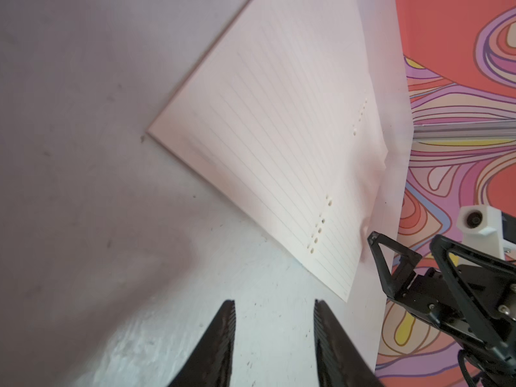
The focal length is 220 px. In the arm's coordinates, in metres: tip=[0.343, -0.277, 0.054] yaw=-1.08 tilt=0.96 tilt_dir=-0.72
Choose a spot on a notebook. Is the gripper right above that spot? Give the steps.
Notebook: pixel (268, 120)
Spot straight below the gripper: (217, 281)
Gap right in the image ≈ 0.043 m
Gap up in the image ≈ 0.082 m
Image right, in the arm's axes = (cos(yaw), sin(yaw)) = (cos(-1.08), sin(-1.08)) = (0.471, -0.882)
Image up, in the arm's axes = (-sin(yaw), cos(yaw)) = (0.882, 0.471)
Move = gap right * image right + gap up * image up = 0.043 * (0.471, -0.882) + 0.082 * (0.882, 0.471) = (0.093, 0.001) m
New position = tip + move = (0.343, -0.277) + (0.093, 0.001) = (0.436, -0.276) m
Distance to move = sqrt(0.093^2 + 0.001^2) = 0.093 m
Lined up (within 0.02 m)? 0.093 >= 0.02, so no
